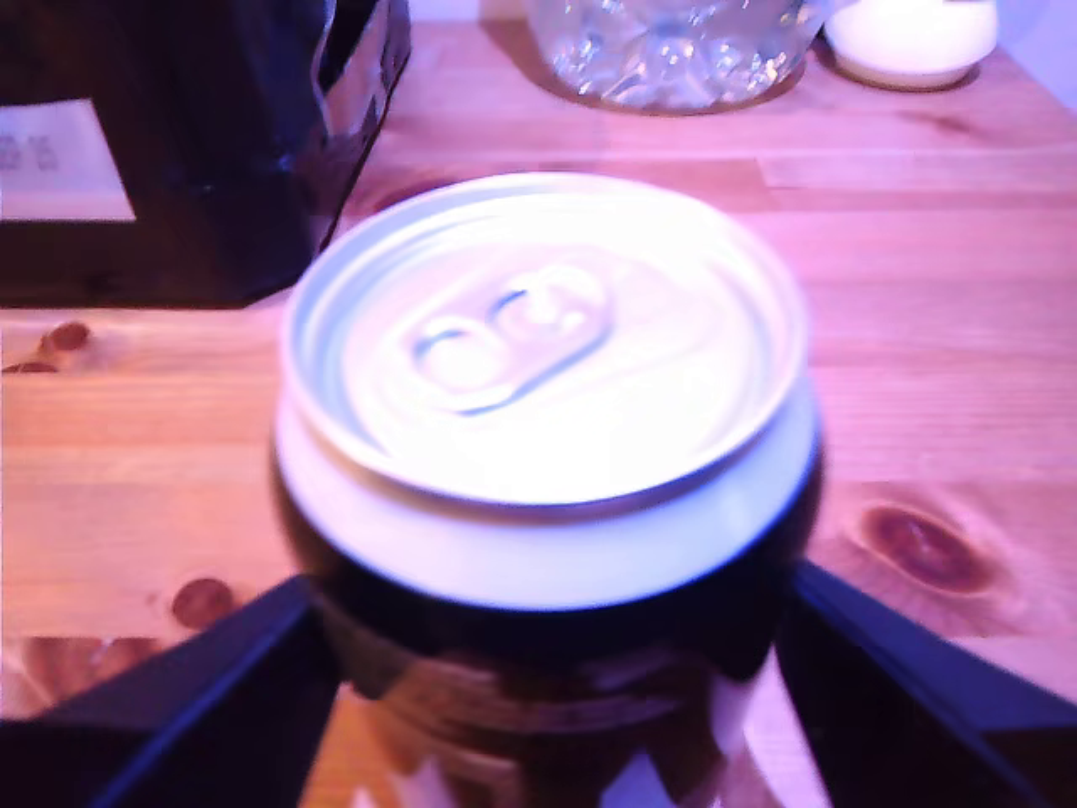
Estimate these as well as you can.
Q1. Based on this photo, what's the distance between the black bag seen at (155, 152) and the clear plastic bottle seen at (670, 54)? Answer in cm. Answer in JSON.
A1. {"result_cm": 22.9}

